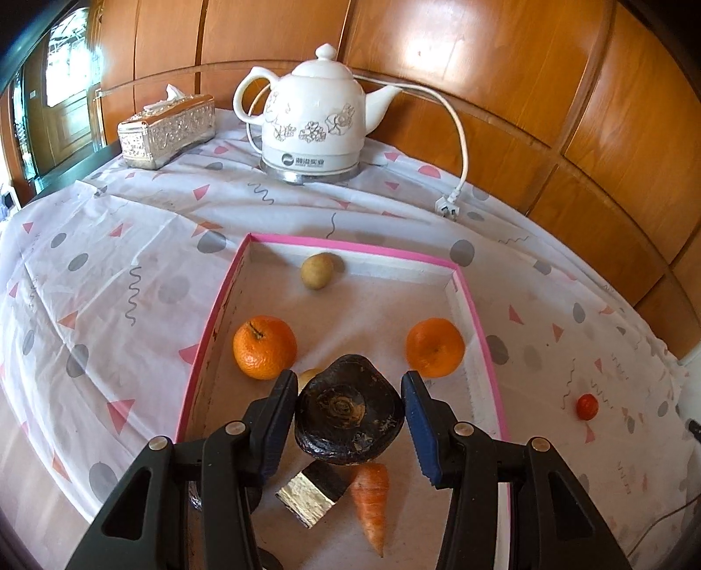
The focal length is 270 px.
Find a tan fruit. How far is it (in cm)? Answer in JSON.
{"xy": [316, 271], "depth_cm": 20.7}
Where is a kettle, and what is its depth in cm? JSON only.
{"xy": [313, 127], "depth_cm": 27.5}
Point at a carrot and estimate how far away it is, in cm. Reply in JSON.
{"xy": [373, 500], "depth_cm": 11.4}
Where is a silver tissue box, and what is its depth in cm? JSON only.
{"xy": [167, 132], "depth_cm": 30.3}
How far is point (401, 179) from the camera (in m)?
0.39
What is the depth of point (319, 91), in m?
0.25
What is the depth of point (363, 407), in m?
0.10
